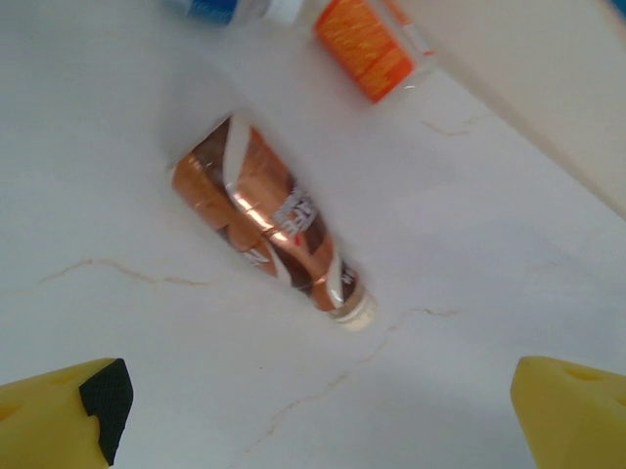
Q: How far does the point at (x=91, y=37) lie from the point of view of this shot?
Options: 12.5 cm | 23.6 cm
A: 23.6 cm
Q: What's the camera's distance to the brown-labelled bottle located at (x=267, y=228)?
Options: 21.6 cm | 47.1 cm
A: 21.6 cm
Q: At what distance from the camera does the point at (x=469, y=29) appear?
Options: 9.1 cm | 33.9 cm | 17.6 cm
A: 33.9 cm
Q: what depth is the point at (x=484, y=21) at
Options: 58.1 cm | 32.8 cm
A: 32.8 cm
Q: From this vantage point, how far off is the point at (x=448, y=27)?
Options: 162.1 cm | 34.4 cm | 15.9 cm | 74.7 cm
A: 34.4 cm
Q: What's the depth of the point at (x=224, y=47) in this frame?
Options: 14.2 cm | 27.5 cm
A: 27.5 cm
